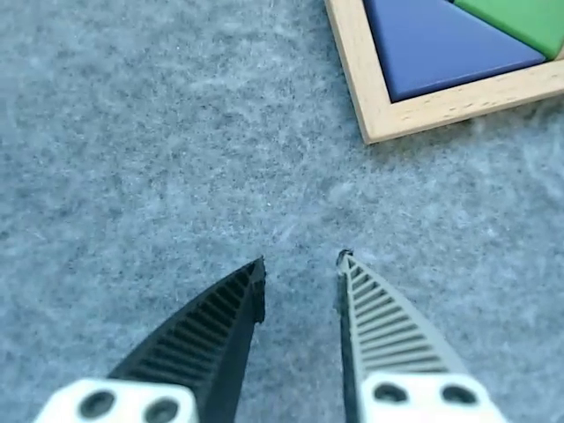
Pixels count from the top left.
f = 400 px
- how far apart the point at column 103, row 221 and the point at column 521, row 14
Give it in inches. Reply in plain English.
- The segment joining the point at column 103, row 221 and the point at column 521, row 14 has a length of 6.0 inches.
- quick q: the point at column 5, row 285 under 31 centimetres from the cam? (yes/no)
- Yes.
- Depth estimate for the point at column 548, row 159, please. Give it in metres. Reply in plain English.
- From the lens, the point at column 548, row 159 is about 0.133 metres away.
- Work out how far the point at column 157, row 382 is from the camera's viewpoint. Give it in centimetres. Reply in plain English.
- The point at column 157, row 382 sits 8.1 centimetres from the camera.
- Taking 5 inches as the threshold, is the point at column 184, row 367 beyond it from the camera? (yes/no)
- No.
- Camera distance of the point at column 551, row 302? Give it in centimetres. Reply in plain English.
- The camera is separated from the point at column 551, row 302 by 12.8 centimetres.
